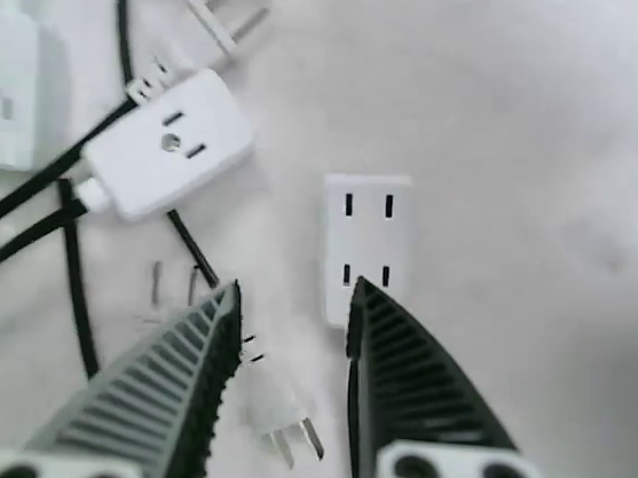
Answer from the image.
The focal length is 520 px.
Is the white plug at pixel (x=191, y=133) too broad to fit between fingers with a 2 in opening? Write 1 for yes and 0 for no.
0
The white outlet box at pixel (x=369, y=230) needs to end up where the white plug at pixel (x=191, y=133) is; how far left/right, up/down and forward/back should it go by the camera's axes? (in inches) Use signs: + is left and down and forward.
[2.3, -1.3, -0.2]
